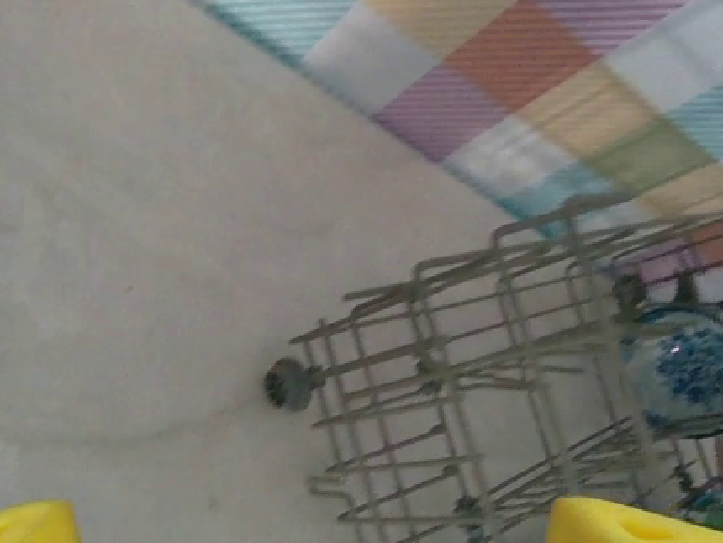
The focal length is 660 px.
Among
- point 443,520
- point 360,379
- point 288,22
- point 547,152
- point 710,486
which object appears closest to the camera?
point 443,520

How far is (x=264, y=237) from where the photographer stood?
0.478 m

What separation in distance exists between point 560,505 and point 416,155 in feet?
1.797

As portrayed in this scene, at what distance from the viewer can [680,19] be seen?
0.499m

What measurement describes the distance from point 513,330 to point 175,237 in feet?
1.062

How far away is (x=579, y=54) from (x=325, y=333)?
299 millimetres

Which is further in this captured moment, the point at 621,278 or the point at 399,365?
the point at 621,278

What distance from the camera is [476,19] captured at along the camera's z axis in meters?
0.516

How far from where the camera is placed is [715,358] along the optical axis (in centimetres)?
60.9

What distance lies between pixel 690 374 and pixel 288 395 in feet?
1.351

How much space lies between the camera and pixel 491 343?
59.4cm

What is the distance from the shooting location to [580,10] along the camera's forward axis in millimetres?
501

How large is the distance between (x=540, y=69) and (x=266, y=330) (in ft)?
1.015

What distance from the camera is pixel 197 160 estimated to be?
1.516ft

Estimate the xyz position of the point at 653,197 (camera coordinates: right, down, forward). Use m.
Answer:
(0.287, -0.073, 0.677)

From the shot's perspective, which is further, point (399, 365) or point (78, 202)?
point (399, 365)

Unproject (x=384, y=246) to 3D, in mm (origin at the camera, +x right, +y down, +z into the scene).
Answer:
(18, -21, 555)

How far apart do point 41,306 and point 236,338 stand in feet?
0.414

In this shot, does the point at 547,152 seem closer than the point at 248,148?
No

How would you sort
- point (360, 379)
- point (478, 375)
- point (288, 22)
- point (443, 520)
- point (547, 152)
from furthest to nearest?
point (547, 152)
point (478, 375)
point (288, 22)
point (360, 379)
point (443, 520)

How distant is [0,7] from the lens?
0.403 meters

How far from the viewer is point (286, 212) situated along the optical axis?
49.9cm

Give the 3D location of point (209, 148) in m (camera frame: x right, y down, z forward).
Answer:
(-0.110, -0.089, 0.472)
